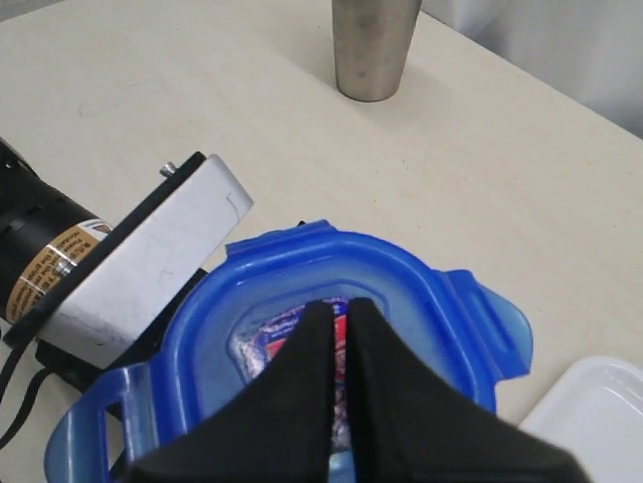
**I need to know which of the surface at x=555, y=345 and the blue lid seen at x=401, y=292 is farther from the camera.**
the surface at x=555, y=345

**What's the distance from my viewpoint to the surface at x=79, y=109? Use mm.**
460mm

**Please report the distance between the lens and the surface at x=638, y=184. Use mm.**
415mm

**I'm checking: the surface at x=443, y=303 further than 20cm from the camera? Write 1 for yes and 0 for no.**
0

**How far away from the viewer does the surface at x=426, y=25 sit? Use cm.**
56.2cm

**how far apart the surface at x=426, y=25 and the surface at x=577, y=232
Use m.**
0.302m

